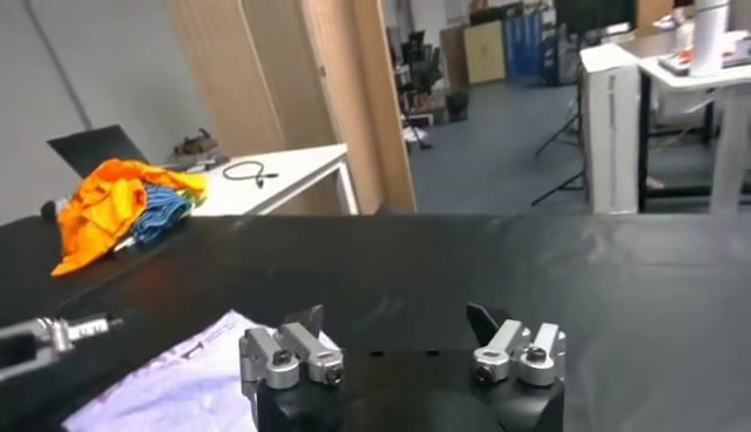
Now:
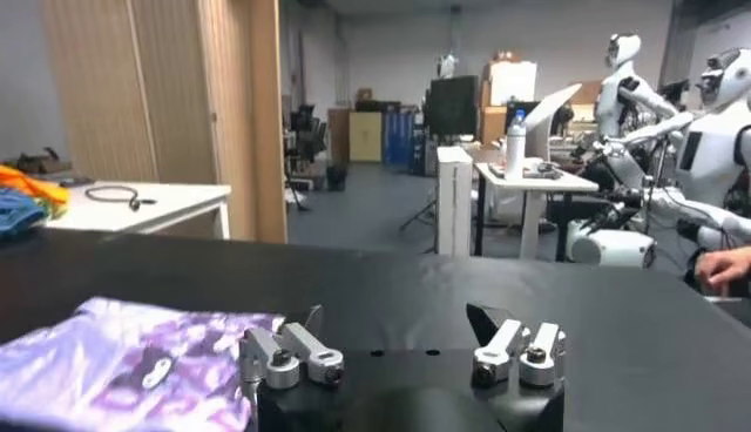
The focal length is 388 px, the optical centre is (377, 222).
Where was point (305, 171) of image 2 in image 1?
[424, 106]
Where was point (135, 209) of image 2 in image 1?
[260, 186]
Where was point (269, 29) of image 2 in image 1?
out of view
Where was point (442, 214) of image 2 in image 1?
[596, 138]
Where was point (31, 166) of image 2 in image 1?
[192, 147]
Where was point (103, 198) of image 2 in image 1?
[236, 177]
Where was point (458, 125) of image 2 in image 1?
[604, 13]
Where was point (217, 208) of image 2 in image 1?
[336, 169]
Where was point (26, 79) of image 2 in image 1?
[174, 71]
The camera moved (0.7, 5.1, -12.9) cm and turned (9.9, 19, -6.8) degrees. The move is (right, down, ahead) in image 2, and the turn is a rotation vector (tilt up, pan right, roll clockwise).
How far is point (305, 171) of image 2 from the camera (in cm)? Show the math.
In image 1: (424, 106)
Lens distortion: small
Without the rotation = (424, 106) rotated by (-9.9, -19, 6.8) degrees = (304, 174)
Disparity in y = 174 - 171 = 3 px, too small to triangulate
Estimated depth ≈ 564.5 cm
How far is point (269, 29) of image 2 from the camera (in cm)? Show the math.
In image 1: out of view, so can't triangulate
Estimated depth ≈ 215.1 cm
